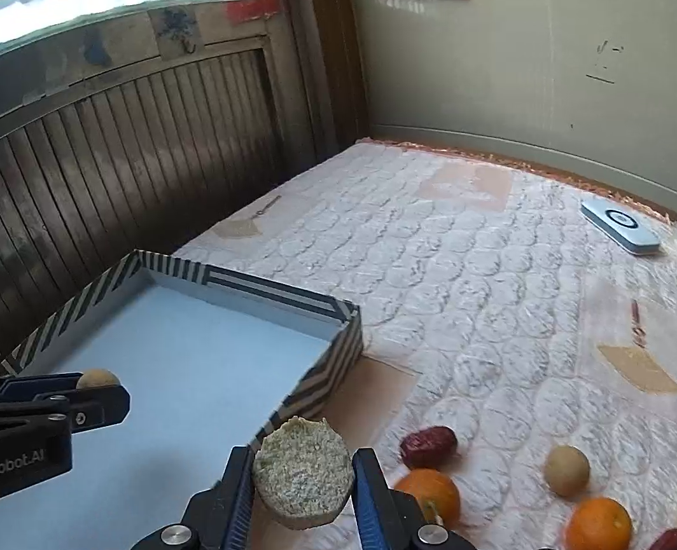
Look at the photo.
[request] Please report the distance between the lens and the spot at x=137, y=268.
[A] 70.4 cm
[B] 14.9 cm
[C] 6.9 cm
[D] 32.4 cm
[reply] D
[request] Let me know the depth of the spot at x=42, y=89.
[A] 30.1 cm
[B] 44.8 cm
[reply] A
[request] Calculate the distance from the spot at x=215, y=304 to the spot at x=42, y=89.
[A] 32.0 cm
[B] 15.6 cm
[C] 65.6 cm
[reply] A
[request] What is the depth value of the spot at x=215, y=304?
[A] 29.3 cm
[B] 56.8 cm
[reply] A
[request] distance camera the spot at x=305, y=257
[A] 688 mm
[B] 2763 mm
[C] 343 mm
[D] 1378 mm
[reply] C
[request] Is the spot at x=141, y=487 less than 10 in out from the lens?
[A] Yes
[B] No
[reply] A
